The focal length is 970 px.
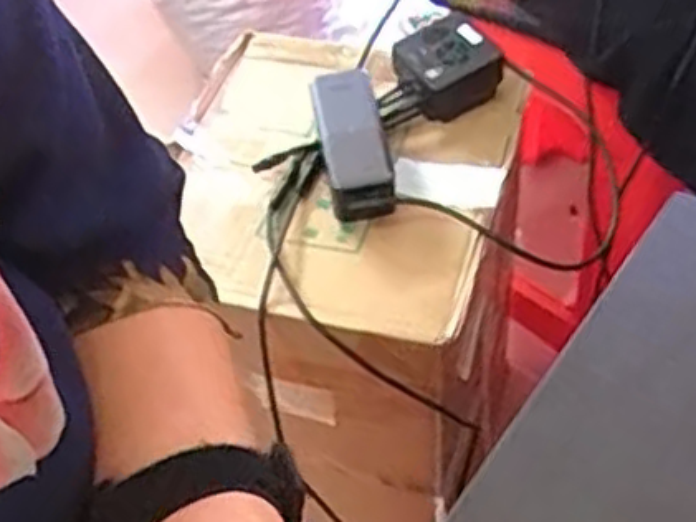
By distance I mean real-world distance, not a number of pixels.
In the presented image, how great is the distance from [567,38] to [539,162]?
522mm

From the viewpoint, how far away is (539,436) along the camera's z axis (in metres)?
0.35

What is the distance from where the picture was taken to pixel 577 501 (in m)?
0.33

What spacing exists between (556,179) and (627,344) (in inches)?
41.75

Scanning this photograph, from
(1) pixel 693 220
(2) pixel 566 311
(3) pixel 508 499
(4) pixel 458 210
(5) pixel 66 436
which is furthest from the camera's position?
(2) pixel 566 311

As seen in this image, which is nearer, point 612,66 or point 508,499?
point 508,499

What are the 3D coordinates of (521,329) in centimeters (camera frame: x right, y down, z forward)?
(21.0, 8.3, 117.3)

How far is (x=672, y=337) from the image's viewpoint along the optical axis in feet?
1.24

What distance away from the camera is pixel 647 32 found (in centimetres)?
85.8

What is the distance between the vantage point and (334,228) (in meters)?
0.81

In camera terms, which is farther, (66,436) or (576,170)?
(576,170)

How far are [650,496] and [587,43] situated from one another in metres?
0.65

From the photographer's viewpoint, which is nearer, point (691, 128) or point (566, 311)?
point (691, 128)

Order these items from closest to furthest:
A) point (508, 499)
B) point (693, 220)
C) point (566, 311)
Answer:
point (508, 499)
point (693, 220)
point (566, 311)

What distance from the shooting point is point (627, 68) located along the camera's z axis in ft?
2.91

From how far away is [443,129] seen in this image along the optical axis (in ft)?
2.82

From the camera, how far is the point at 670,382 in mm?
362

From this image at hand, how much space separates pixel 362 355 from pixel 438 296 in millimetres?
76

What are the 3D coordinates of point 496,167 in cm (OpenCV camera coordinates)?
(12.5, -7.8, 81.6)

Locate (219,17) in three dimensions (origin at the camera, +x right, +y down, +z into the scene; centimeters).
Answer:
(-19.4, -36.7, 146.8)

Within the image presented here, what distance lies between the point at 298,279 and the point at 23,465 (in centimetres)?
50.1

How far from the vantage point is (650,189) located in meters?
0.91

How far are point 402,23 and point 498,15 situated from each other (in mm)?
713
